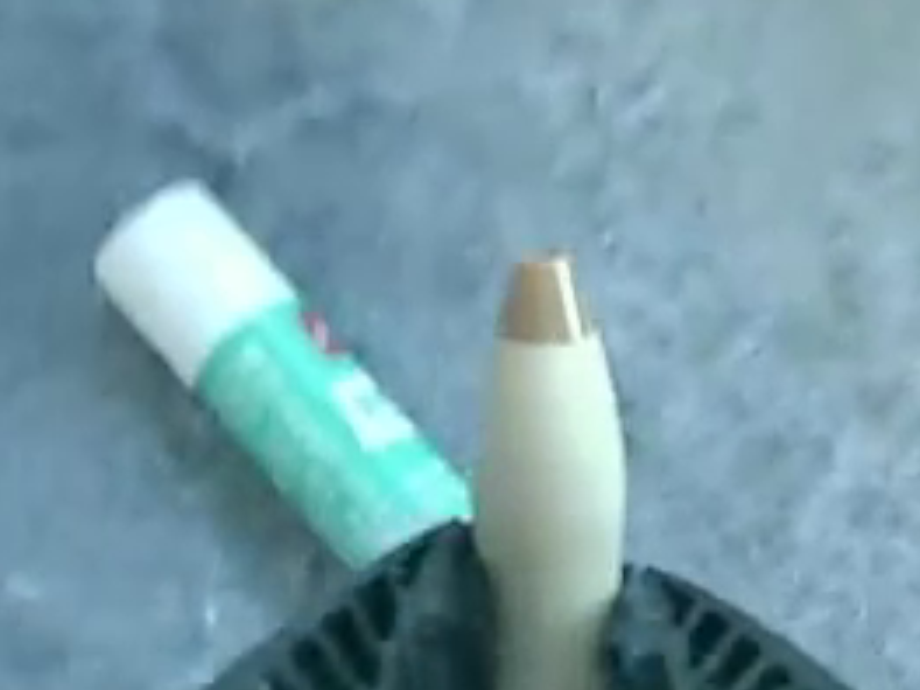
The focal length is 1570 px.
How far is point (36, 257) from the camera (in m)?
0.231
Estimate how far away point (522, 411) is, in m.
0.120
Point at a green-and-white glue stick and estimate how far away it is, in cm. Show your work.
Location: (180, 271)
Opposite edges: (227, 427), (330, 336)
Size in pixels = sqrt((330 - 227)^2 + (427 - 336)^2) = 137 px
Physical size: about 1.9 cm
Distance = focal length * physical size / size in pixels = 1570 * 1.9 / 137 = 21.8 cm
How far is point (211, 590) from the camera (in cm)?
22.3
